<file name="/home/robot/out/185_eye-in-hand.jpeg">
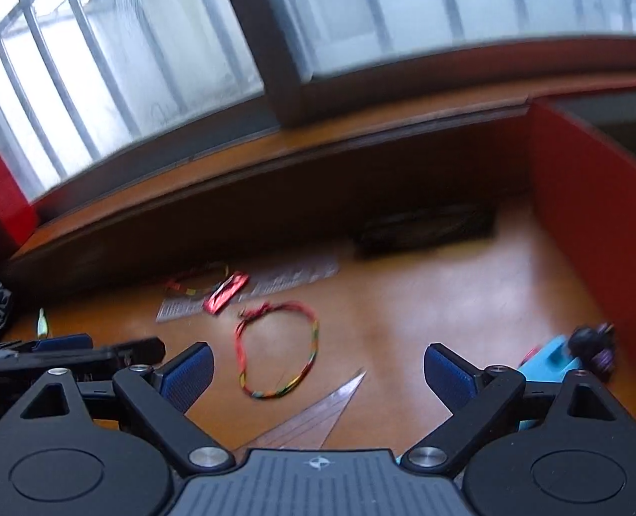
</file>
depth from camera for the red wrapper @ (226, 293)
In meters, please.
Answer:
0.369 m
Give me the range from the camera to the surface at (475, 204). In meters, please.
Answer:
0.352 m
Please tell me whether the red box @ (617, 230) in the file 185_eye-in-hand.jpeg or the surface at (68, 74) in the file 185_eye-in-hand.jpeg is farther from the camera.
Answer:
The surface at (68, 74) in the file 185_eye-in-hand.jpeg
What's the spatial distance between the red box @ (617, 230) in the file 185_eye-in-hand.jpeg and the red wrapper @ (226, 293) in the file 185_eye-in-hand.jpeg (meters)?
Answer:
0.342 m
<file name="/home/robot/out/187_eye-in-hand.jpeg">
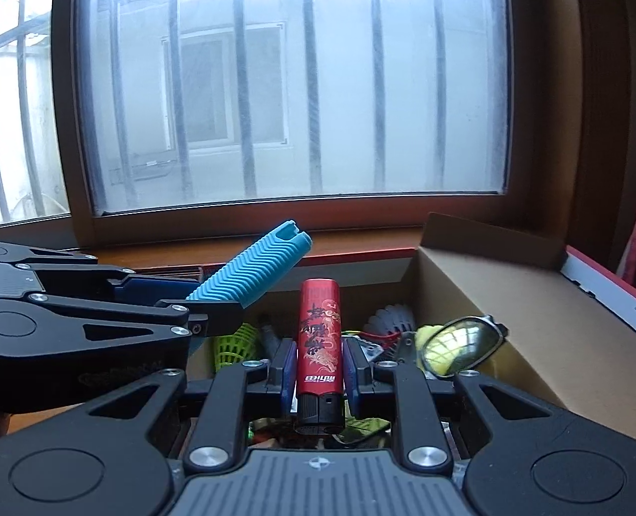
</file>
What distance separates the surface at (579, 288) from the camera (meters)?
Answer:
0.405 m
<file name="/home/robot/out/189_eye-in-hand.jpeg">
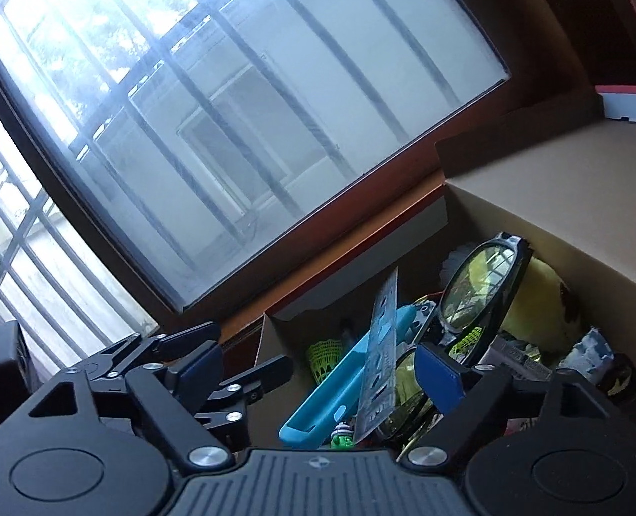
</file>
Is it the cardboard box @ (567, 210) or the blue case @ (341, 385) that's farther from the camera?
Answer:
The blue case
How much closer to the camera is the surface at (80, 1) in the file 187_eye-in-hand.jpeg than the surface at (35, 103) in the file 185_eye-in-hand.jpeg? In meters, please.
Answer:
0.193 m
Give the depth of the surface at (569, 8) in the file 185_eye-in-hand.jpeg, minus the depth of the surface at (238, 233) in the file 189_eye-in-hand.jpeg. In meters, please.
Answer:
-0.298 m
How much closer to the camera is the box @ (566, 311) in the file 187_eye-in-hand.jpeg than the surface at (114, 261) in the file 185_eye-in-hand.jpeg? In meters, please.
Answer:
0.142 m
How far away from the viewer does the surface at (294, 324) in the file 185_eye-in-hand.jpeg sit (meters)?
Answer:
0.309 m
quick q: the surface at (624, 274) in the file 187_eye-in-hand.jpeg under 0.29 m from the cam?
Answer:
Nope
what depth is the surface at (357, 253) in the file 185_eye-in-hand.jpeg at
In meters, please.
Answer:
0.356 m
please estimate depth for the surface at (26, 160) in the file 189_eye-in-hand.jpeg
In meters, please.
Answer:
0.498 m
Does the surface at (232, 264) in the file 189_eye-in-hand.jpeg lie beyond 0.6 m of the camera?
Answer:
Yep
